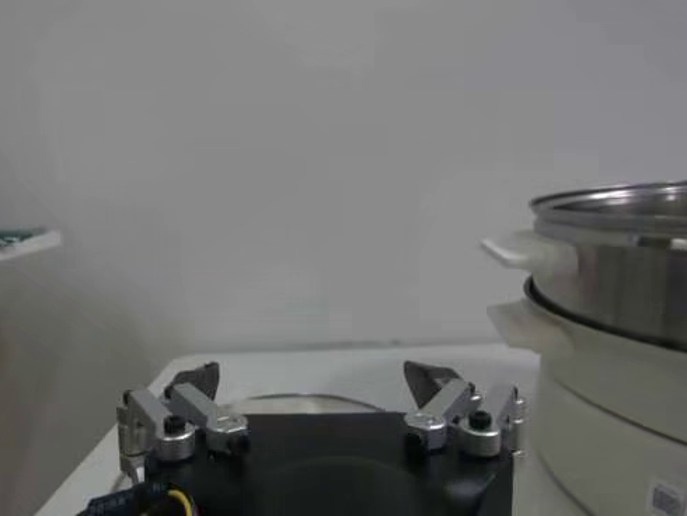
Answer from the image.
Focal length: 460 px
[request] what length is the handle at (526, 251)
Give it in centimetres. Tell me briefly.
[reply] It's 7.1 cm long.
